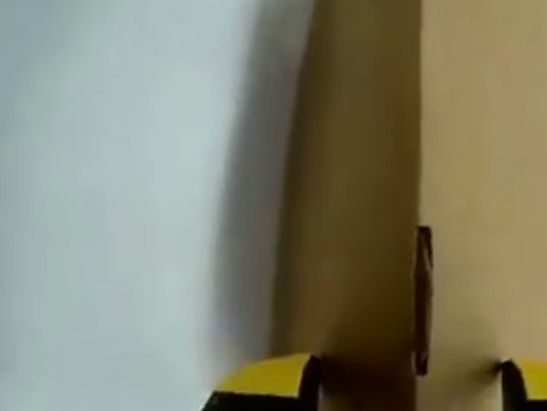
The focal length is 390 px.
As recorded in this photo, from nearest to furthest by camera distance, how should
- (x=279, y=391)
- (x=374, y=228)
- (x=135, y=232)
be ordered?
(x=279, y=391), (x=374, y=228), (x=135, y=232)

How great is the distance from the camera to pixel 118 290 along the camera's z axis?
0.156 m

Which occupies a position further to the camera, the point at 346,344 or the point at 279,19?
the point at 279,19

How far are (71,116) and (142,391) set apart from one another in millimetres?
118

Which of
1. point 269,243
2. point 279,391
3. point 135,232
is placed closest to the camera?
point 279,391

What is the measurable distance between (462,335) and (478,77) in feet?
0.292

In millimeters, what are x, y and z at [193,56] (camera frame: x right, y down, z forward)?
(-43, -70, 181)

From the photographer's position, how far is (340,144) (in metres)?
0.136

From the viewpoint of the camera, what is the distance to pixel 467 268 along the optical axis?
10.3 centimetres

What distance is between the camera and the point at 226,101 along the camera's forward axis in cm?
18.7

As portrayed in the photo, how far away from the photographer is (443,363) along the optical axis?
0.093m

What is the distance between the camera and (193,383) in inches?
6.37

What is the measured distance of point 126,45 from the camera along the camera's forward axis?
0.168 meters

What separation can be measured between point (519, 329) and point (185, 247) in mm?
137

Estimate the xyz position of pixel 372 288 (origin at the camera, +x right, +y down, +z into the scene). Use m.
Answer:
(0.027, 0.024, 0.108)

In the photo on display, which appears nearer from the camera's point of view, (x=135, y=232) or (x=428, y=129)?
(x=428, y=129)

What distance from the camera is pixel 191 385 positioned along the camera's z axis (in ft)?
0.529

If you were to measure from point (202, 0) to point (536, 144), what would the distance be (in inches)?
6.94

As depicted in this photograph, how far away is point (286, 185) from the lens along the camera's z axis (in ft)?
0.638

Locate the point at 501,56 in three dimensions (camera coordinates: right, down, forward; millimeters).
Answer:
(87, -60, 129)

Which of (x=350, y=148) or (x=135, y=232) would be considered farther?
(x=135, y=232)

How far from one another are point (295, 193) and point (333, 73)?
51 millimetres

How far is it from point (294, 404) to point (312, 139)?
4.14 inches
